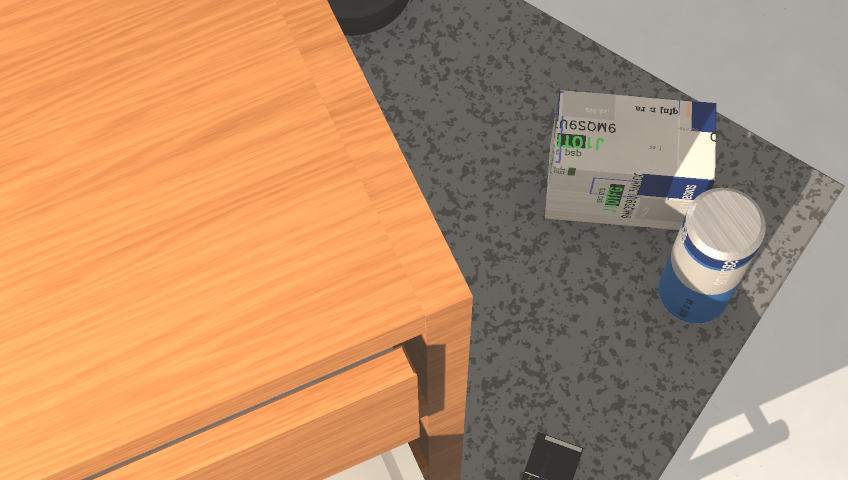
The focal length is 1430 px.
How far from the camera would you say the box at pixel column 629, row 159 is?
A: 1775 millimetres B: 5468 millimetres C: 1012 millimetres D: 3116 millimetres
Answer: C: 1012 millimetres
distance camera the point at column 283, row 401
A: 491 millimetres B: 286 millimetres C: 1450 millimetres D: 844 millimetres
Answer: A: 491 millimetres
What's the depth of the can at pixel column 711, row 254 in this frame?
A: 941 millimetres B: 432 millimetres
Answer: A: 941 millimetres
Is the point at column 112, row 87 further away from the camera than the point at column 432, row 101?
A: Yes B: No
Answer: B: No
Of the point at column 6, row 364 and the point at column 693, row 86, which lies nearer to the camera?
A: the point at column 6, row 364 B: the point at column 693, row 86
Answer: A: the point at column 6, row 364
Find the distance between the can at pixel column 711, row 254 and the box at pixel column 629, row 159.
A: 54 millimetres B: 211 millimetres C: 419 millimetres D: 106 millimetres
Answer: D: 106 millimetres
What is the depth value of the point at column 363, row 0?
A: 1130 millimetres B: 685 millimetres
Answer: A: 1130 millimetres
